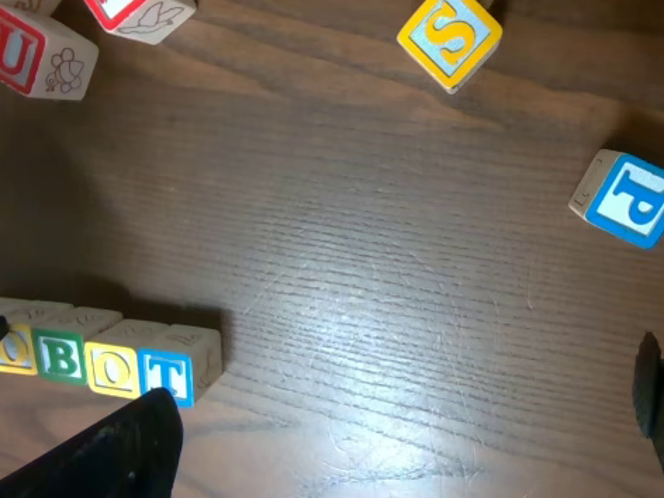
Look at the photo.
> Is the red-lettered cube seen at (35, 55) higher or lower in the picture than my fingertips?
The red-lettered cube seen at (35, 55) is higher in the picture.
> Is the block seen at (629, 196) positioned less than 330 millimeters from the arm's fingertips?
Yes.
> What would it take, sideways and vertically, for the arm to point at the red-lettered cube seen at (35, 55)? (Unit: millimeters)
It needs 156 millimeters left and 65 millimeters up.
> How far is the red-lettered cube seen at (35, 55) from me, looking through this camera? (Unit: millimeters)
Maybe 196 millimeters.
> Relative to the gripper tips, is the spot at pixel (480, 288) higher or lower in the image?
In the image, the spot at pixel (480, 288) appears higher than the gripper tips.
